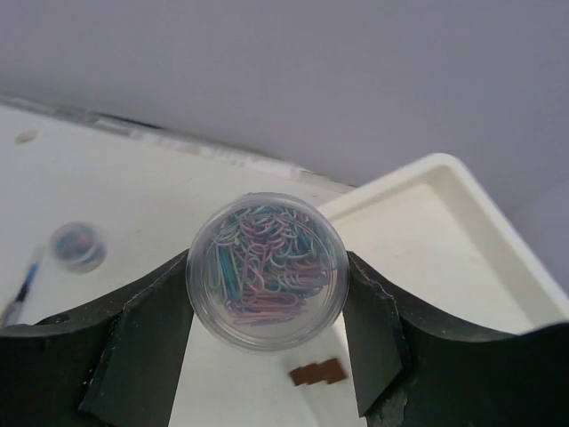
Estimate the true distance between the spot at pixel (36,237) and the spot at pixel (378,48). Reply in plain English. Taking depth into account, the spot at pixel (36,237) and the spot at pixel (378,48) are 21.7 in apart.
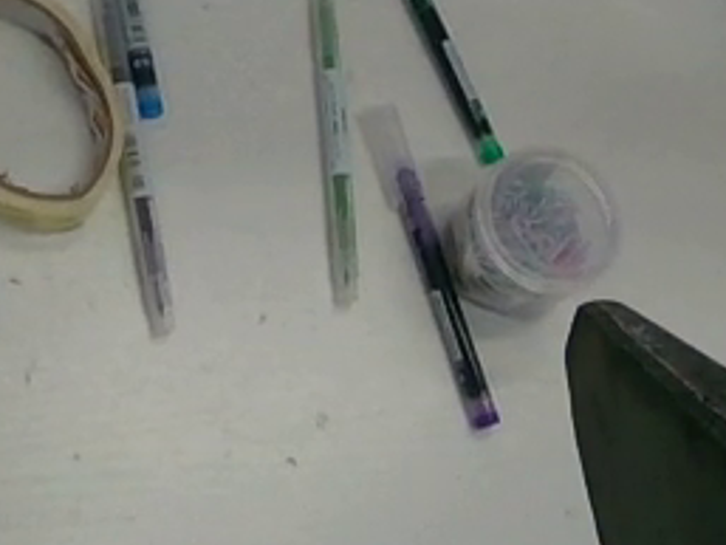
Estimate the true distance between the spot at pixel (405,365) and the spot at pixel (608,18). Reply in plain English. Taking depth into account, the spot at pixel (405,365) and the spot at pixel (608,18) are 8.6 in apart.
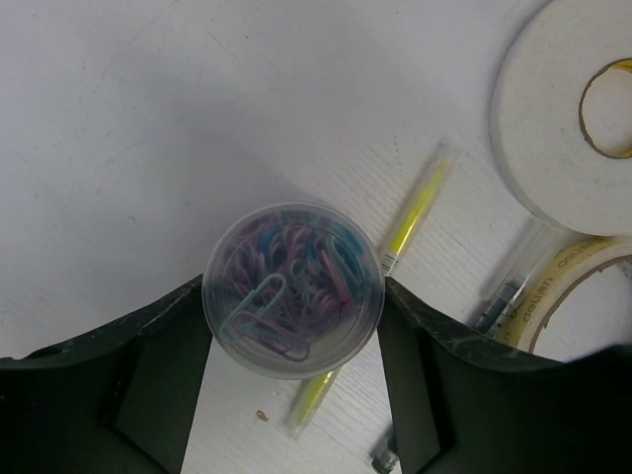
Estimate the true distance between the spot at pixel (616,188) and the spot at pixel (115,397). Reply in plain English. Taking depth into account, the spot at pixel (616,188) and the spot at pixel (115,397) are 8.1 in apart.
